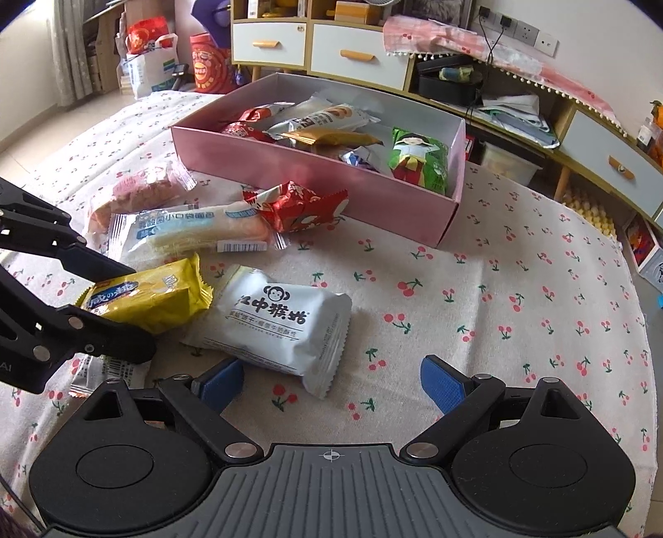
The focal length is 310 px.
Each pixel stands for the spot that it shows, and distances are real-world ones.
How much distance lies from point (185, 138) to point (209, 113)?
55 millimetres

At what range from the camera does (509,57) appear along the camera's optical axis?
0.635 meters

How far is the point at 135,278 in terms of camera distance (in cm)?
14.4

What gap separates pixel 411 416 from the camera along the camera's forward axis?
0.146 metres

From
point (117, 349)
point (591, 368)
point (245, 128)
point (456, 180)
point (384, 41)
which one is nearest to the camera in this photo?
point (117, 349)

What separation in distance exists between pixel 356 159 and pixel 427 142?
84mm

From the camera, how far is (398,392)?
0.154 m

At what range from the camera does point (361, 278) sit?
0.654 ft

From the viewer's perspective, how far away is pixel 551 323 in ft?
0.620

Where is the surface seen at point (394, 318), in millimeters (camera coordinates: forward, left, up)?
(183, -37, -20)

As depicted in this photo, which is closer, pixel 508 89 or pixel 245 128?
pixel 245 128

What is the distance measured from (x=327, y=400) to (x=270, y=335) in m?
0.044

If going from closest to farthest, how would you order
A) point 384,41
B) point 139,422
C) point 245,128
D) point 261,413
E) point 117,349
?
point 139,422 < point 117,349 < point 261,413 < point 245,128 < point 384,41

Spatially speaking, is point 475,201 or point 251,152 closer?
point 251,152

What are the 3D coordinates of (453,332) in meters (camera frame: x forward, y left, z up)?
(0.179, -0.075, -0.029)

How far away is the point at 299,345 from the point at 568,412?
0.121 metres

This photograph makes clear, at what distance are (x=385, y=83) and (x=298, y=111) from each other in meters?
0.787

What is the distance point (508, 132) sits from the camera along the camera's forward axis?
77.6 cm

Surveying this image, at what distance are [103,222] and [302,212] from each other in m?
0.163

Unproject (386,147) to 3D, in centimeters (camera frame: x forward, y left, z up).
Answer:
(31.2, -5.9, 15.1)

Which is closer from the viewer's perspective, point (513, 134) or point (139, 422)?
point (139, 422)

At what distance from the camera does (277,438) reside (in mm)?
134

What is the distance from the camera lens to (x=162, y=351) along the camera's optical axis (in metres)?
0.153
